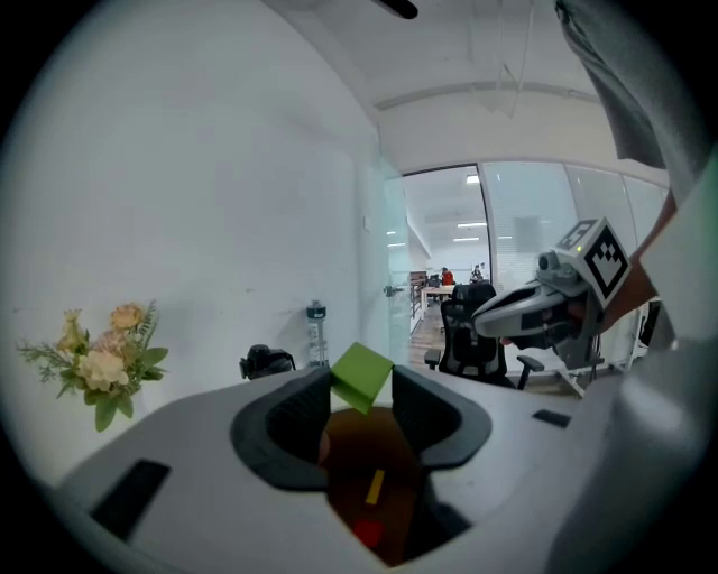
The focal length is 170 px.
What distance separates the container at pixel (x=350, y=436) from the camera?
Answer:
about 17.7cm
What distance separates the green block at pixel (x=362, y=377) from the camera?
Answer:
about 9.6cm
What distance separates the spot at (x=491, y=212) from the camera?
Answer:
about 138.1cm
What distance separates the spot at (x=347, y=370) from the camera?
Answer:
about 9.8cm
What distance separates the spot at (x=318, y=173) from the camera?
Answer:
about 63.6cm
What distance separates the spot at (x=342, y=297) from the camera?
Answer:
about 80.2cm
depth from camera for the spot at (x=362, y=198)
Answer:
about 100.0cm
